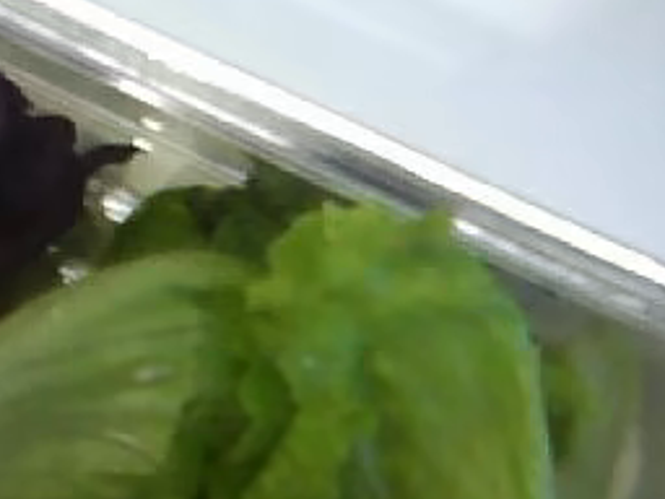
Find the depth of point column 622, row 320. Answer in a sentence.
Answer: The z-distance from the camera to point column 622, row 320 is 5.5 inches.
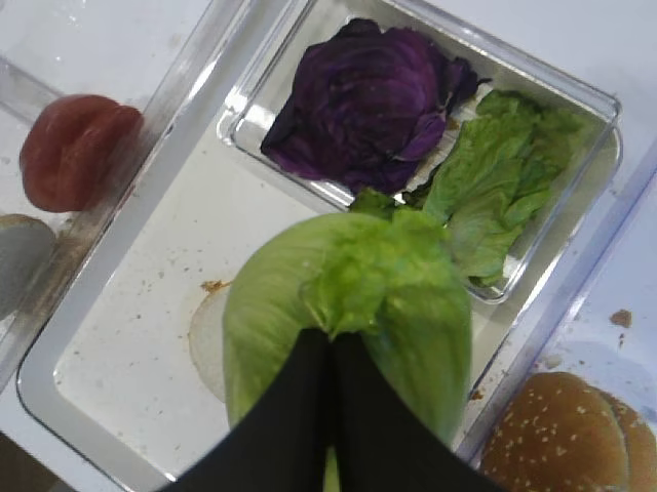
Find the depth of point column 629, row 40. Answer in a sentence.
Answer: The z-distance from the camera to point column 629, row 40 is 13.0 inches.
